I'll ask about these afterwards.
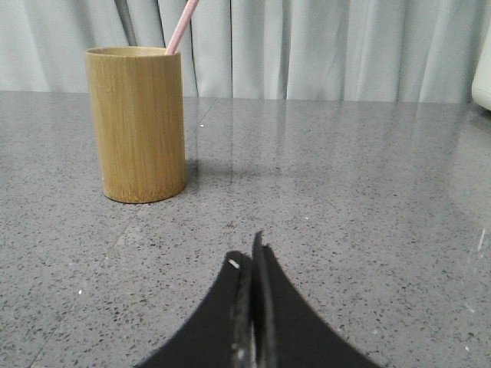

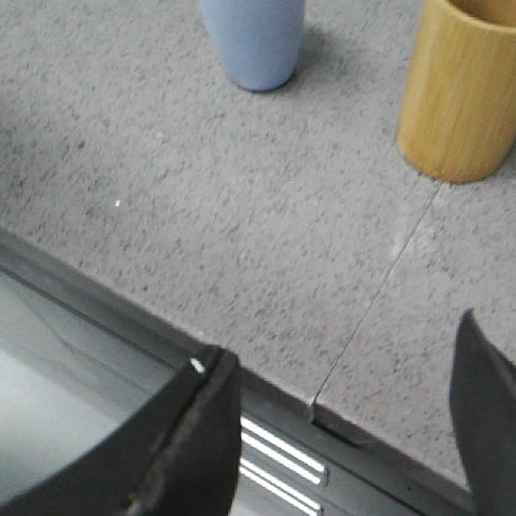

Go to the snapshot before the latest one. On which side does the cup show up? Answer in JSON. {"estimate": "left"}
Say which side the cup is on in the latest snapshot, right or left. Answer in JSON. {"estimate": "right"}
